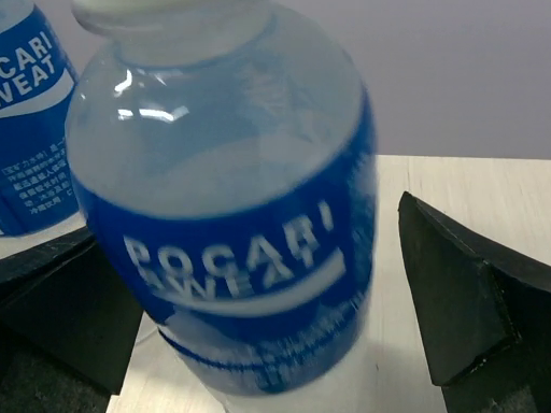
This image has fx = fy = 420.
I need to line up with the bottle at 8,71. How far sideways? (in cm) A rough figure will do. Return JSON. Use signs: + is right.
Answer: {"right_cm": -8}
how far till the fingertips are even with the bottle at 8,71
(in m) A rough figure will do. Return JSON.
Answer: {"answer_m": 0.02}
